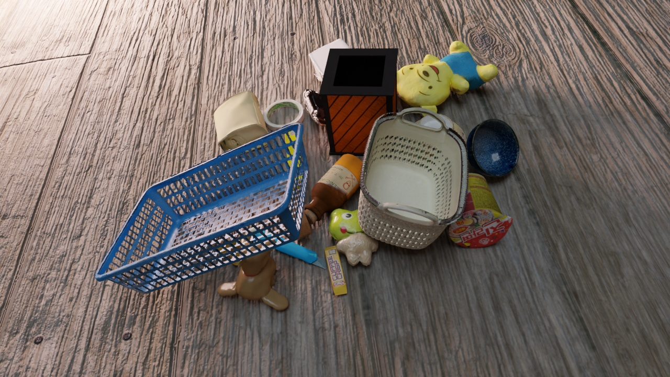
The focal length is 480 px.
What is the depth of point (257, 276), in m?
0.778
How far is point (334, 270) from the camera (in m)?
0.848
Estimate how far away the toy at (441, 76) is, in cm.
108.6
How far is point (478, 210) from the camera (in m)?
0.818
